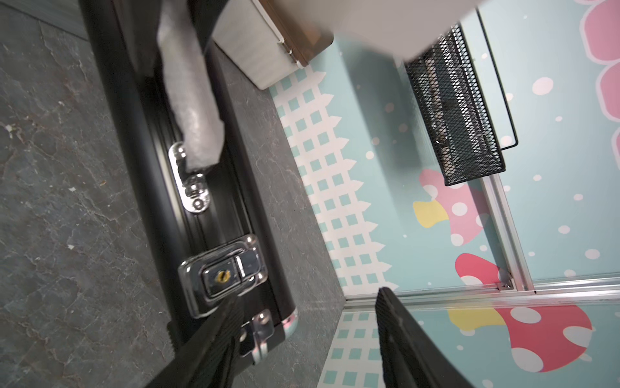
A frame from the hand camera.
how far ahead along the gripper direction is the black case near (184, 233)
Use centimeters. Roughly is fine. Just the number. 2
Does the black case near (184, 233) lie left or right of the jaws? left
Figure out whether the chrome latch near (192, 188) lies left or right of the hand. left
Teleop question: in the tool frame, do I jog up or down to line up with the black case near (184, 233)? up
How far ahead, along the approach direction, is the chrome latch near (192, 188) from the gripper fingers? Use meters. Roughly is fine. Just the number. 0.03
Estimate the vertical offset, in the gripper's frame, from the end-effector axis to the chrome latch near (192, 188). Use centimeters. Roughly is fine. up: 4
